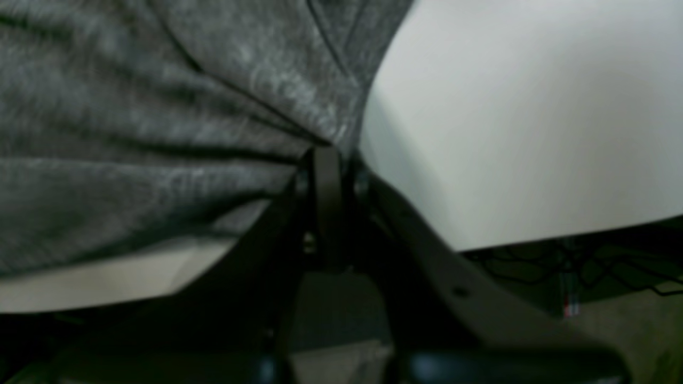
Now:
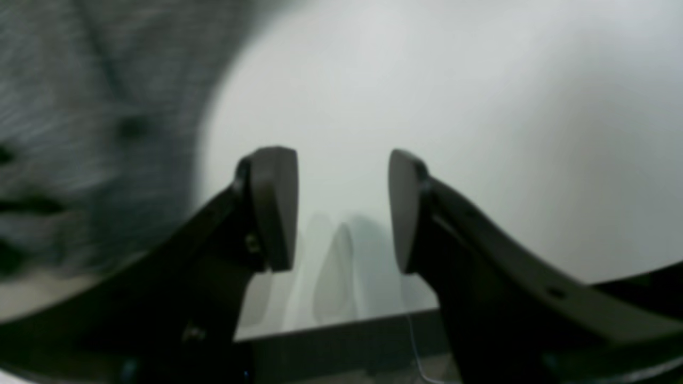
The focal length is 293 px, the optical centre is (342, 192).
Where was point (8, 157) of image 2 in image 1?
moved
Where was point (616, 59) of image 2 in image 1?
out of view
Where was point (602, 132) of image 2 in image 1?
[654, 55]
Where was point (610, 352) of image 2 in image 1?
on the gripper
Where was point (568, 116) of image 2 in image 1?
[616, 35]
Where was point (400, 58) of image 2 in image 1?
out of view
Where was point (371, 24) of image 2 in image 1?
out of view
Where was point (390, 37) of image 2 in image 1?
out of view
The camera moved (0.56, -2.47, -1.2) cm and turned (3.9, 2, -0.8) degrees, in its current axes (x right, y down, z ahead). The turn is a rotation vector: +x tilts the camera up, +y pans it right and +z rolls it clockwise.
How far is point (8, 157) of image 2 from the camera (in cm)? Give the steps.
In image 1: it moved, so can't triangulate
Depth ≈ 12.7 cm
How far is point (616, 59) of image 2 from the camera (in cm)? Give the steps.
In image 1: out of view, so can't triangulate
Depth ≈ 18.3 cm
